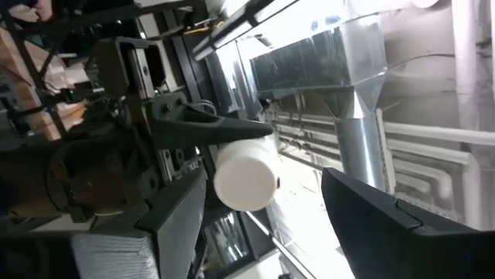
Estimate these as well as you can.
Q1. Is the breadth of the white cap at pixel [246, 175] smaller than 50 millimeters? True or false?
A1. True

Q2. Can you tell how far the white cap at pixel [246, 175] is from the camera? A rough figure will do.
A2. 136 millimeters

